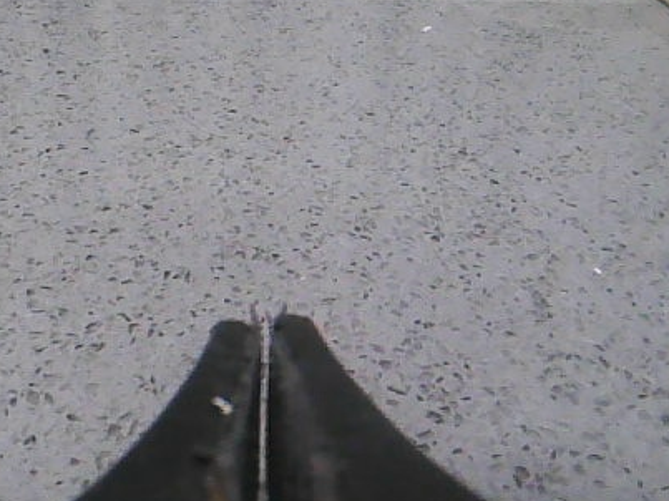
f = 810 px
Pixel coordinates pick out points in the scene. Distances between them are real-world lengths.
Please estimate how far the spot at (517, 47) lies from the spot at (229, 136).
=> 13.4 cm
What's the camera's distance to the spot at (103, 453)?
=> 15.6 cm
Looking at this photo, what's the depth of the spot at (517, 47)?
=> 32.1 cm
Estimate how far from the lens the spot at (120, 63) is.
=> 27.9 cm
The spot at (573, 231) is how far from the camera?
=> 22.8 cm
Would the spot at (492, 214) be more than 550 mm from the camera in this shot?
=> no
